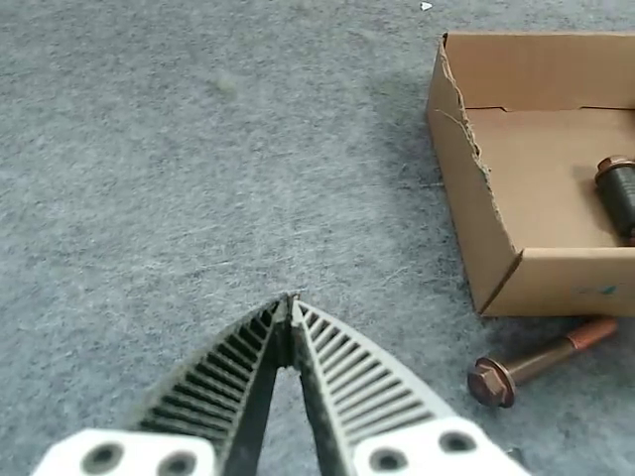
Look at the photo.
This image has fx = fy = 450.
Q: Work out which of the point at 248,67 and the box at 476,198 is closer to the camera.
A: the box at 476,198
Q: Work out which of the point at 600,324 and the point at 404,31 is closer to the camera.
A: the point at 600,324
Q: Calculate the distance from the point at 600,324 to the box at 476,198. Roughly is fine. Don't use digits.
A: eight centimetres
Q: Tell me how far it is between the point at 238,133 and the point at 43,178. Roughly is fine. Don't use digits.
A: eleven centimetres
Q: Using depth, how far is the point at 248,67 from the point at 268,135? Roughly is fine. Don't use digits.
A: seven centimetres
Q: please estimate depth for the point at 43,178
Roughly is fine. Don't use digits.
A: twenty-six centimetres
